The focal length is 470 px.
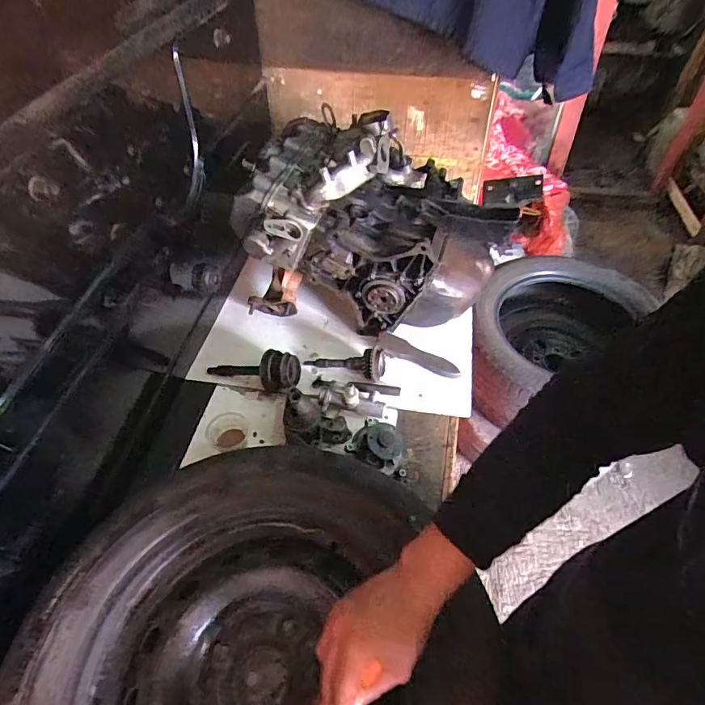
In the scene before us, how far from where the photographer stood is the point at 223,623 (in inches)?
21.94

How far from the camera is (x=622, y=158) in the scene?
2326 millimetres

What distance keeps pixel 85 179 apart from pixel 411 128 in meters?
0.699

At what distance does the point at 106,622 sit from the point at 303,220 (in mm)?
639

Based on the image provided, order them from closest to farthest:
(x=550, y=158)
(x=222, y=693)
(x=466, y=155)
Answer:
(x=222, y=693) → (x=466, y=155) → (x=550, y=158)

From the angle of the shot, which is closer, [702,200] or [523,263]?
[523,263]

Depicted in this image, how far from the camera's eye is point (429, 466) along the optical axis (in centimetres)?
80.7

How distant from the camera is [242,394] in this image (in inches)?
35.74

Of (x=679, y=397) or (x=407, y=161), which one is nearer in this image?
(x=679, y=397)

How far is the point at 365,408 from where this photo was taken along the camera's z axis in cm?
85.7

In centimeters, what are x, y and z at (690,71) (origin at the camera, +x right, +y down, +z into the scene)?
(152.3, -126.5, 209.8)

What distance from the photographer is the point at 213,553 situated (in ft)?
1.982

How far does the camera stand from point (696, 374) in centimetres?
49.6

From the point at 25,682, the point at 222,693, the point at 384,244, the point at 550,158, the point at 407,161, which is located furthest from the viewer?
the point at 550,158

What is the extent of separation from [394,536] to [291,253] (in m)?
0.511

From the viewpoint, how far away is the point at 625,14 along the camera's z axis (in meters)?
2.114

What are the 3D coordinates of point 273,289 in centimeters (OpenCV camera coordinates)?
(-16.8, -13.5, 99.5)

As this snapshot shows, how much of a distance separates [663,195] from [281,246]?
6.696 feet

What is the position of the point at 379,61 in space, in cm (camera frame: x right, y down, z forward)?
(6.0, -64.5, 103.2)

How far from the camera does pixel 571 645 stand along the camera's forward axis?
455 millimetres

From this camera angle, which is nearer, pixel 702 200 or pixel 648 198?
pixel 702 200

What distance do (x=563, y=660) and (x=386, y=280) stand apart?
0.600m

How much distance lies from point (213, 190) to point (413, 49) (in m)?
0.500
